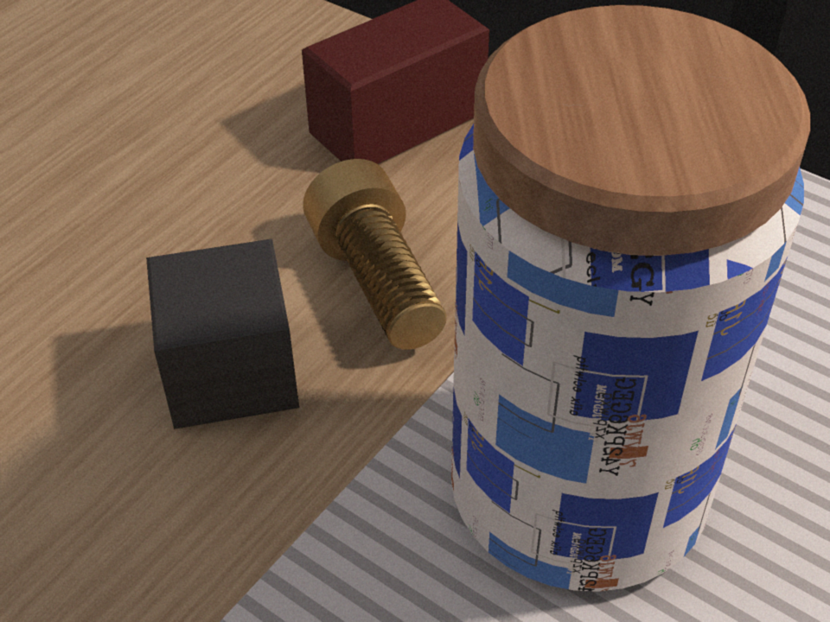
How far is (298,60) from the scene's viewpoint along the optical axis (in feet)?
1.589

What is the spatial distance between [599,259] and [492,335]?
0.125 feet

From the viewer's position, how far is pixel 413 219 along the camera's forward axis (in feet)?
1.374

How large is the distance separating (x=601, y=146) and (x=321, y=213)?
173 millimetres

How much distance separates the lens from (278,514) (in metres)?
0.336

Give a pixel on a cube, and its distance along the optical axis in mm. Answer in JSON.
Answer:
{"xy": [221, 333], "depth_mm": 332}

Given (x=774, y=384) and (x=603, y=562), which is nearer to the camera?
(x=603, y=562)

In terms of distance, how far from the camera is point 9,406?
0.363 metres

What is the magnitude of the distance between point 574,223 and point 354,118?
0.204 meters

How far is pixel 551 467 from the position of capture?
27.5 cm

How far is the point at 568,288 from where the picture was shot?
9.15 inches

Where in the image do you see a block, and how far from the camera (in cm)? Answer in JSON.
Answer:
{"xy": [394, 79], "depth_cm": 41.6}

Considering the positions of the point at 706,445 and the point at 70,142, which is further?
the point at 70,142

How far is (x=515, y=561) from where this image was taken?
31.0 cm

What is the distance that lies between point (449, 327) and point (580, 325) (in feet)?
0.483

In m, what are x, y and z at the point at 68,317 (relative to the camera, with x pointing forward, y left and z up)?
(0.388, 0.112, -0.002)

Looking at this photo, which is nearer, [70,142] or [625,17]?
[625,17]

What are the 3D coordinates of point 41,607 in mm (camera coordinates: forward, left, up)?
(317, 99, -79)

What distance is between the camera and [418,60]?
0.418 meters
